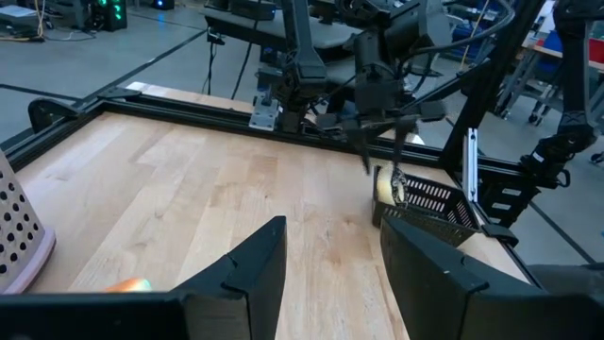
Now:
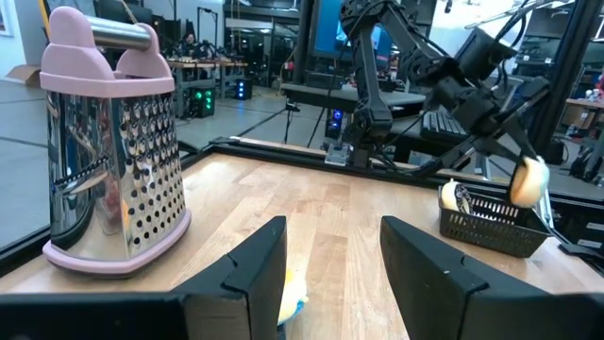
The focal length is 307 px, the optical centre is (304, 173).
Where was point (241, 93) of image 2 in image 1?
[160, 2]
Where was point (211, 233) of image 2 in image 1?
[90, 256]
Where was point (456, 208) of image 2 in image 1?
[391, 200]
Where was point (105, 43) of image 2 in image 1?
out of view
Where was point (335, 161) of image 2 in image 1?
[261, 124]
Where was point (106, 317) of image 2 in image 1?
on the gripper
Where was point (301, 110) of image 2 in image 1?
[226, 42]
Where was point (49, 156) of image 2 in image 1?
out of view
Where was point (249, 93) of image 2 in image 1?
[171, 3]
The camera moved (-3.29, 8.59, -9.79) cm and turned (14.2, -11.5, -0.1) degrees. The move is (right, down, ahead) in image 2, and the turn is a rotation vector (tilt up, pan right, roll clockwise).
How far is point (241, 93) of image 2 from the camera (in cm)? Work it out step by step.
Match in image 1: (160, 2)
Lens distortion: small
Without the rotation = (160, 2) rotated by (-14.2, 11.5, 0.1) degrees = (239, 99)
Disparity in y = 99 − 93 = 6 px, too small to triangulate
Depth by eye ≈ 533.5 cm
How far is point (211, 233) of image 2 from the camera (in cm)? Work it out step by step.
Match in image 1: (90, 256)
Lens distortion: small
Without the rotation = (90, 256) rotated by (-14.2, 11.5, 0.1) degrees = (156, 330)
Disparity in y = 330 − 233 = 97 px
Pixels from centre = 330 − 173 = 157 px
Depth = (focal length × move down − pixels from centre × move ahead) ÷ disparity = (307 × 8.59 − 157 × (-9.79)) ÷ 97 = (2637.13 − (-1537.03)) ÷ 97 = 4174.16 ÷ 97 = 43.0 cm
